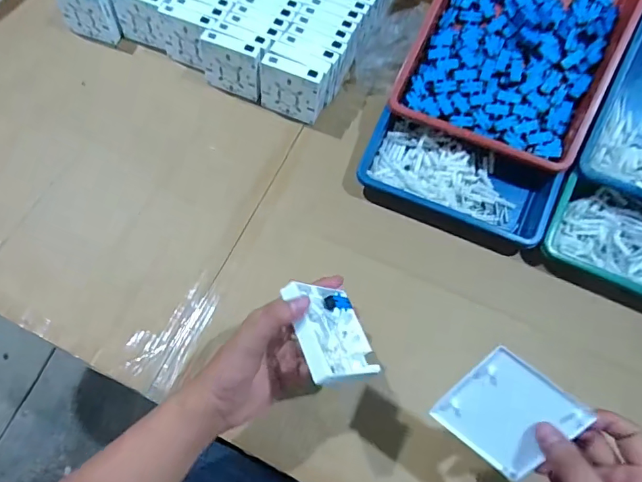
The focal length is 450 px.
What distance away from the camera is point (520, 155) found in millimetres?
596

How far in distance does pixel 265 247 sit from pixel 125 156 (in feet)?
0.797

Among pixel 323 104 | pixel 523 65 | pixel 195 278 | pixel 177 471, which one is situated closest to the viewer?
pixel 177 471

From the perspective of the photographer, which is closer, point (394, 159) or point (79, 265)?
point (79, 265)

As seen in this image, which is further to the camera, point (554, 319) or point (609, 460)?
point (554, 319)

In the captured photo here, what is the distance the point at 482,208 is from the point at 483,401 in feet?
0.958

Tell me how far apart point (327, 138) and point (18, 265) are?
17.57 inches

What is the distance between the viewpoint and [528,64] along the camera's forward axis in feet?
1.978

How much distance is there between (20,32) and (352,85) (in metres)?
0.527

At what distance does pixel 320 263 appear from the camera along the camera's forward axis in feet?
1.979

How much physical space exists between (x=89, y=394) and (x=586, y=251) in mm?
1142

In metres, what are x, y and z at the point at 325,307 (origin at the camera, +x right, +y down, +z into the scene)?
(0.003, 0.061, 0.417)

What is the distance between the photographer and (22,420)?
3.637 feet

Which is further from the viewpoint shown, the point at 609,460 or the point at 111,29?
the point at 111,29

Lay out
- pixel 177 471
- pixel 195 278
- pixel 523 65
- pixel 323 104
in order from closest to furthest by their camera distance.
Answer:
1. pixel 177 471
2. pixel 195 278
3. pixel 523 65
4. pixel 323 104

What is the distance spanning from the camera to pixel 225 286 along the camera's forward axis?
21.82 inches

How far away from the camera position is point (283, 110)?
2.159ft

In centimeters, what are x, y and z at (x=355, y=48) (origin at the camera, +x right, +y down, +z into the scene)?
(5.0, -28.8, 68.8)

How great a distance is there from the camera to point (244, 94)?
0.662 meters

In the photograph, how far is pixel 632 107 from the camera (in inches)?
23.49

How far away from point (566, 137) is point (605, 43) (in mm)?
125

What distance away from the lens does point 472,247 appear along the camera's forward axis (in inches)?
23.53

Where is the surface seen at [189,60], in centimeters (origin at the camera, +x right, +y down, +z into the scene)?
(-20.4, -27.8, 68.1)
